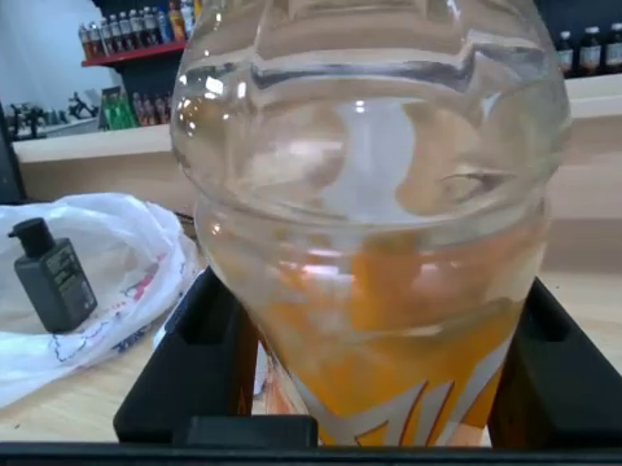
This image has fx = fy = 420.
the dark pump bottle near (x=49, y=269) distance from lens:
49 centimeters
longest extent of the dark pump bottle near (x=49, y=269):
14 centimeters
